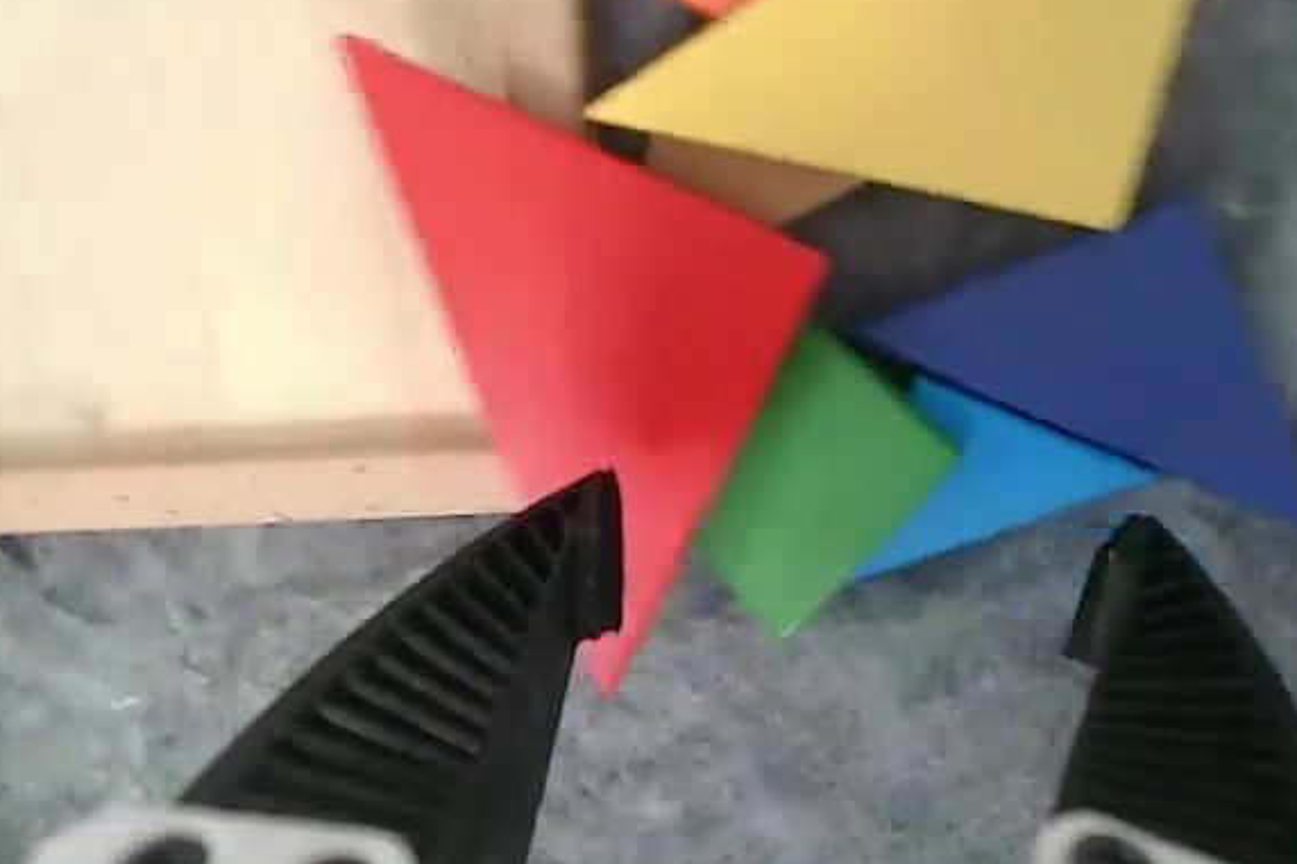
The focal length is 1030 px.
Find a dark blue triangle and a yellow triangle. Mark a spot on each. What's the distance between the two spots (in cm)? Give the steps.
Dark blue triangle: at (1105, 348), depth ≈ 14.2 cm
Yellow triangle: at (992, 30), depth ≈ 13.3 cm
Offset in the image plane ≈ 4.5 cm
Depth offset = 14.2 - 13.3 = 0.9 cm
Straight-line distance = sqrt(offset in the image plane^2 + depth offset^2) = sqrt(4.5^2 + 0.9^2) = 4.6 cm
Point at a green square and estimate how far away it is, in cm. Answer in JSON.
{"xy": [821, 472], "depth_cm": 14.7}
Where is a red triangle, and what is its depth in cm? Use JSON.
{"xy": [606, 314], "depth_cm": 14.1}
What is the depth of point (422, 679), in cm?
9.3
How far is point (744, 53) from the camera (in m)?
0.133
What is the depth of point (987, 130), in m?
0.135
